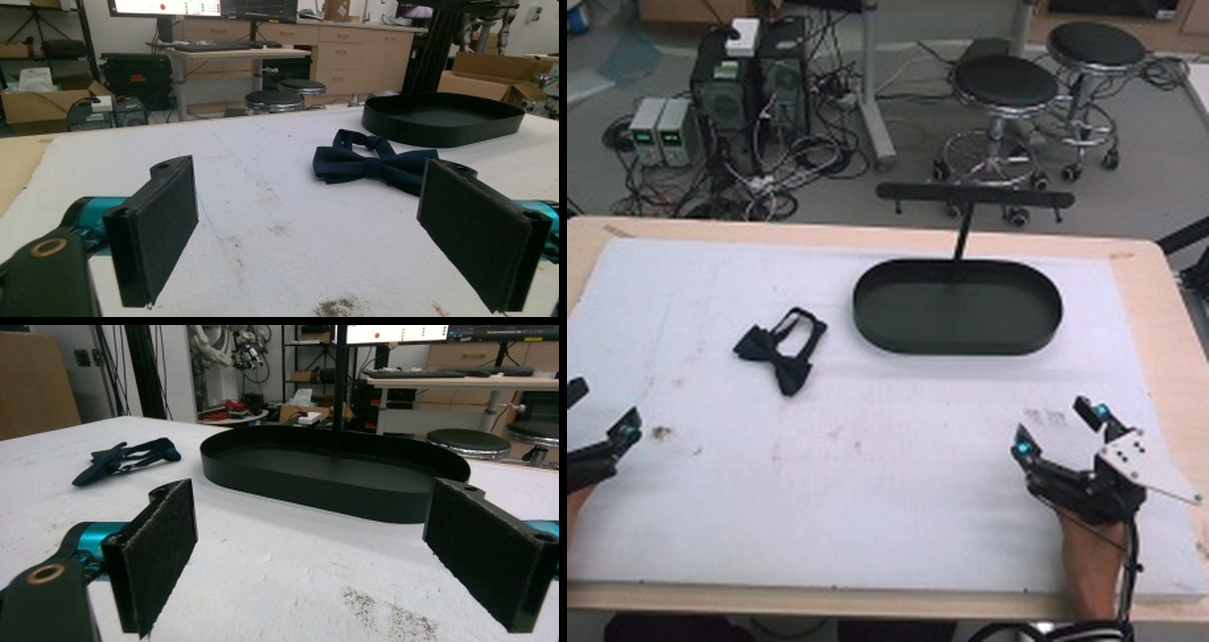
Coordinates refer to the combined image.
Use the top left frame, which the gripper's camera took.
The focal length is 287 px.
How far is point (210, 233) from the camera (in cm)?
20.1
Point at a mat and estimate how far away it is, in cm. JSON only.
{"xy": [443, 118], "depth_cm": 51.6}
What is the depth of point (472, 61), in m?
2.129
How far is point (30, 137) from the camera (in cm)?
36.6
